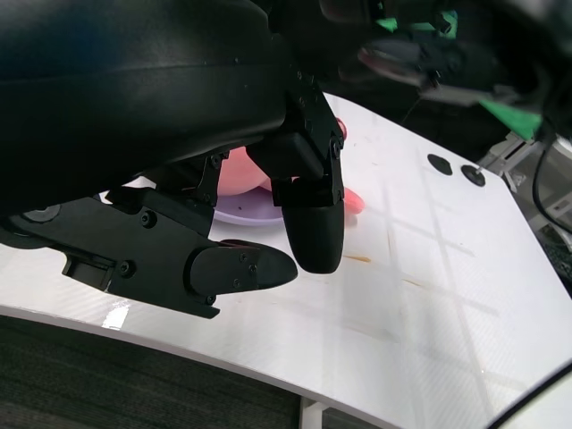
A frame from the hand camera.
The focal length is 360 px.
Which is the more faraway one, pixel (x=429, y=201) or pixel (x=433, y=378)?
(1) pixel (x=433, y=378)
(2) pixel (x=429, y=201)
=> 2
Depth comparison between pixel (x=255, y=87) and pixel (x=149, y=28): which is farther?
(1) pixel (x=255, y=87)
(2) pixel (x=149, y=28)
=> 1
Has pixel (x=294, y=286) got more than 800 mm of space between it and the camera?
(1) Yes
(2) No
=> 2
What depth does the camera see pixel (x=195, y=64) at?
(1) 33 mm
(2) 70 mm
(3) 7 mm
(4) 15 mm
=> 2
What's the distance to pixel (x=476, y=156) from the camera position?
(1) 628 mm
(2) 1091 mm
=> 2
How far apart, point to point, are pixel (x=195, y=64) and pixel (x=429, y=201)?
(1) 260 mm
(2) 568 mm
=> 2
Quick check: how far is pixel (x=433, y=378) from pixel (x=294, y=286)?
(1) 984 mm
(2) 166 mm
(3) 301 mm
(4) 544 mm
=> 2
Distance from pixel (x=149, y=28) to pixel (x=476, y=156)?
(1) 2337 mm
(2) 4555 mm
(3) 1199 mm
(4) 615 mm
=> 3
